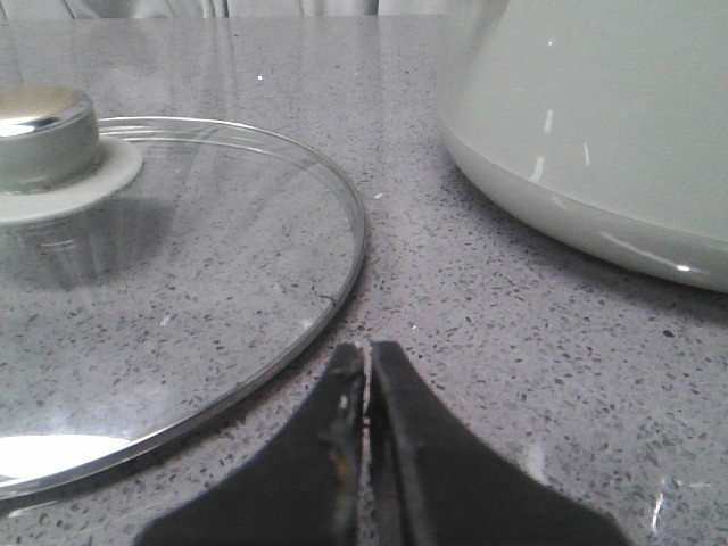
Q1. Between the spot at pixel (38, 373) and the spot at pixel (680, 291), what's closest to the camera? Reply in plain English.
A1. The spot at pixel (38, 373) is closer.

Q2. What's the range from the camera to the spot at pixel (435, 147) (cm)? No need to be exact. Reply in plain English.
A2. Roughly 33 cm.

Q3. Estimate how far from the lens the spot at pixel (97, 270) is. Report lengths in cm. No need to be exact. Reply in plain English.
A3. Roughly 23 cm.

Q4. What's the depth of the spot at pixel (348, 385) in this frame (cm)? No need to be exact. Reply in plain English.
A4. About 9 cm from the camera.

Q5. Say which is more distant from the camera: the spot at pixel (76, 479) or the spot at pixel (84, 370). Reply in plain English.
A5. The spot at pixel (84, 370) is more distant.

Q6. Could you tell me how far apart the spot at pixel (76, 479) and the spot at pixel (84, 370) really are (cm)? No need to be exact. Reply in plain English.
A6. 4 cm or so.

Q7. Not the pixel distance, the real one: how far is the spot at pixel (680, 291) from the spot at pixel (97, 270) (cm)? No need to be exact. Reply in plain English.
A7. Somewhere around 23 cm.

